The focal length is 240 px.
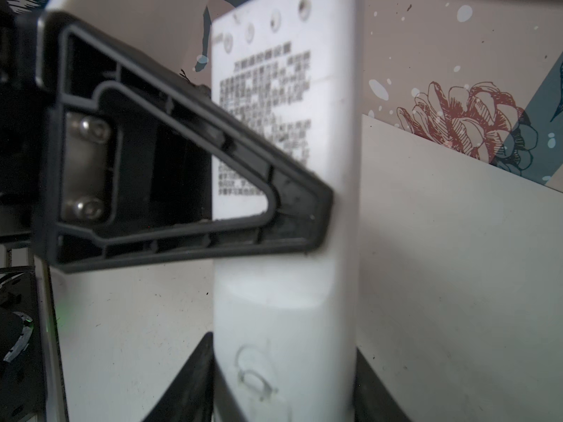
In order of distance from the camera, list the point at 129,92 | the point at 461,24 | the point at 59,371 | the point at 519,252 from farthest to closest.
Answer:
the point at 461,24, the point at 519,252, the point at 59,371, the point at 129,92

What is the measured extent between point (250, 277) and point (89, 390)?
1.061 ft

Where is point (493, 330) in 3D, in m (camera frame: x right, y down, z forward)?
(0.240, 0.127, 0.274)

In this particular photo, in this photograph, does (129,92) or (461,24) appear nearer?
(129,92)

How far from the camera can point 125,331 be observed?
29.6cm

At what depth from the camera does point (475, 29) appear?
42.0 cm

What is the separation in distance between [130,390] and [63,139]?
0.297 m

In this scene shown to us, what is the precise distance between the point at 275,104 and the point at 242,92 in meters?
0.011

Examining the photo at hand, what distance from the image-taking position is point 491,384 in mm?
243

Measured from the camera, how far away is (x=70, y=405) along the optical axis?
0.250 m

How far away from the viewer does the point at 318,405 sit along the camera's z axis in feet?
0.194

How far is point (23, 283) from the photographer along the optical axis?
33.5 centimetres

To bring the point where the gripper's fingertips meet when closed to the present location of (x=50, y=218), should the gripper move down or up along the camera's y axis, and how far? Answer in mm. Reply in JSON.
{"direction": "up", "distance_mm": 47}

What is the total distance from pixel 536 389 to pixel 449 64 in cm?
49.8

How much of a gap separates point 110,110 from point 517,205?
53.9 cm

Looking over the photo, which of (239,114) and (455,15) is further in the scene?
(455,15)

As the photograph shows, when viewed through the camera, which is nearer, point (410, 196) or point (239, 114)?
point (239, 114)

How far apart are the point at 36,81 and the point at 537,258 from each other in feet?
1.641

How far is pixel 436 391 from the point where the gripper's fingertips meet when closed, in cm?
24.6

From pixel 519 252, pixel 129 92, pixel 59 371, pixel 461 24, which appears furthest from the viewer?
pixel 461 24

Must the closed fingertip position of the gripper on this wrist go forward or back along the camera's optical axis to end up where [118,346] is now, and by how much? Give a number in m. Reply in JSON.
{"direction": "forward", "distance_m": 0.190}

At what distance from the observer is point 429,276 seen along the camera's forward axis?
321 millimetres

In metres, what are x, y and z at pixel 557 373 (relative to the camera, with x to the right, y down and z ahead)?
(0.279, 0.154, 0.246)

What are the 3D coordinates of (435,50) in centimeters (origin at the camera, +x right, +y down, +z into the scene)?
(30.8, -30.1, 47.5)

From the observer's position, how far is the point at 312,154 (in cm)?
6.1

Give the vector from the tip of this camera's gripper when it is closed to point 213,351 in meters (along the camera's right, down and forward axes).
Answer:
(-0.018, -0.009, -0.023)

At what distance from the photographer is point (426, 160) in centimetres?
47.7
